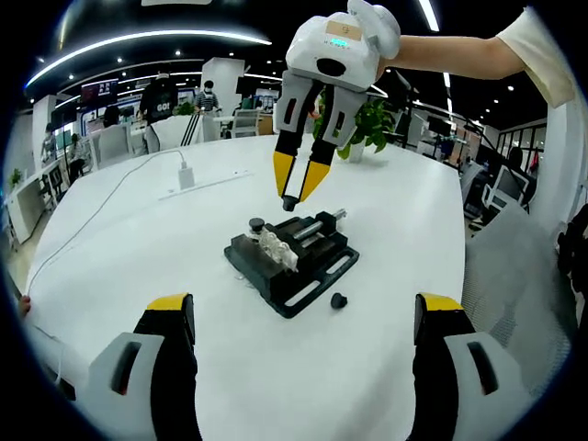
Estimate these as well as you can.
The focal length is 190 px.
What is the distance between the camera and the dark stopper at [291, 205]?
It's about 20.4 cm away.
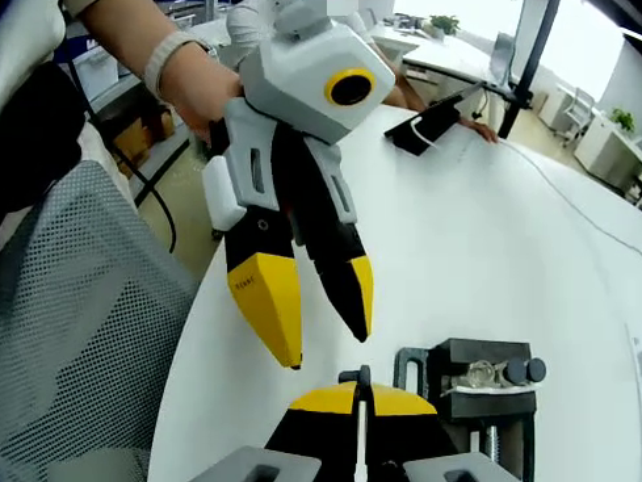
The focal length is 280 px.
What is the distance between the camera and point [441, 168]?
It's about 39.1 cm away.
